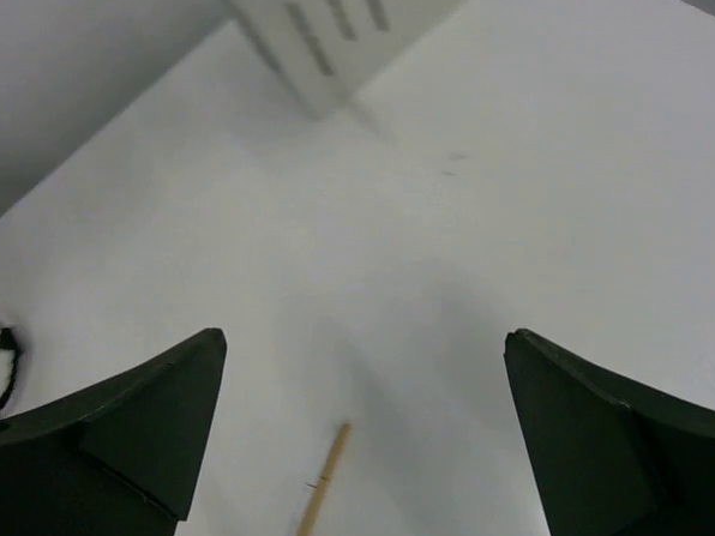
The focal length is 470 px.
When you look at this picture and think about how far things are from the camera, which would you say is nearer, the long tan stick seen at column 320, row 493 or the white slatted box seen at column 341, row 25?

long tan stick

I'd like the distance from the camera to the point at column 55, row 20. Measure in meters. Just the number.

0.556

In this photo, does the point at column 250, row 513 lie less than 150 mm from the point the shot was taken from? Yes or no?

no

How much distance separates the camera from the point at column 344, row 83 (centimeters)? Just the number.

43.5

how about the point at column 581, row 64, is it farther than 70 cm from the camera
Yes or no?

no

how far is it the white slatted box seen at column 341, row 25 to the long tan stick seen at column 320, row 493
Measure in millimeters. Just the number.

362

